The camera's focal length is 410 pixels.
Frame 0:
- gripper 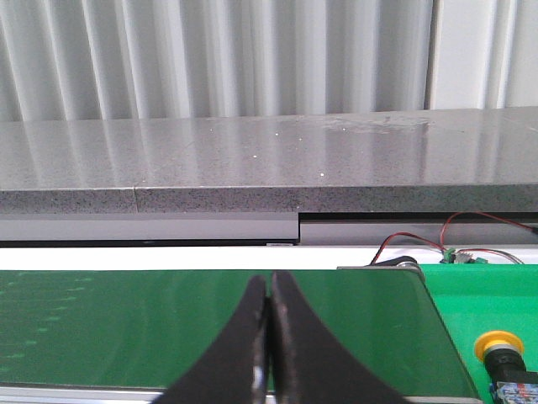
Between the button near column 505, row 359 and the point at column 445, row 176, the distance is 28 cm.
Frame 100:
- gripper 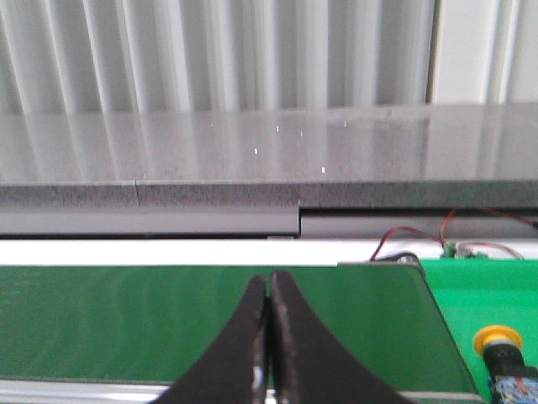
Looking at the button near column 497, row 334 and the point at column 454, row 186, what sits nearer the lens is the button near column 497, row 334.
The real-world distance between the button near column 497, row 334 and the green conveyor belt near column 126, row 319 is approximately 31 cm.
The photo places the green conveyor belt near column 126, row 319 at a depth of 33 cm.
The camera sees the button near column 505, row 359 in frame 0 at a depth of 33 cm.
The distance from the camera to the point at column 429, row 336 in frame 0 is 30 cm.
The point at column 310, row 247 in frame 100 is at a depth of 57 cm.
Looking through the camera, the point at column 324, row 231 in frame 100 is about 59 cm away.
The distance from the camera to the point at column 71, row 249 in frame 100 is 59 cm.
